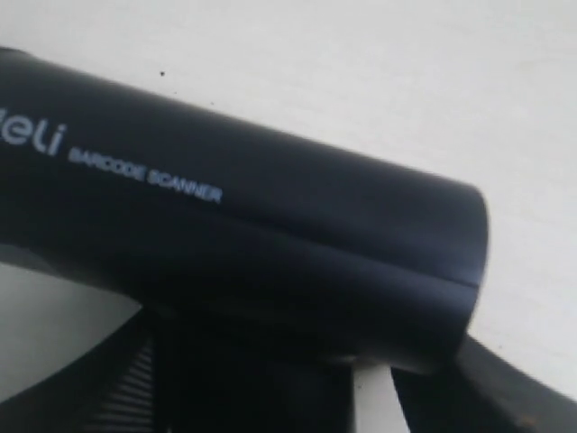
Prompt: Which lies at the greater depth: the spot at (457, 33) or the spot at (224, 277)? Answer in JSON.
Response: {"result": "spot at (457, 33)"}

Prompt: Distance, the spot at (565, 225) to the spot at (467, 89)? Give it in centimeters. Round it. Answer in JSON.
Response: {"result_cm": 5}

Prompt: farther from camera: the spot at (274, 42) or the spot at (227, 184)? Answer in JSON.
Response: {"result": "spot at (274, 42)"}

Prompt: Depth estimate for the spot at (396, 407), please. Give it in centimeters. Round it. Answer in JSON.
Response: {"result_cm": 13}

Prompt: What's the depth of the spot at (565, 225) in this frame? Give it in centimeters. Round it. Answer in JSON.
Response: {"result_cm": 14}

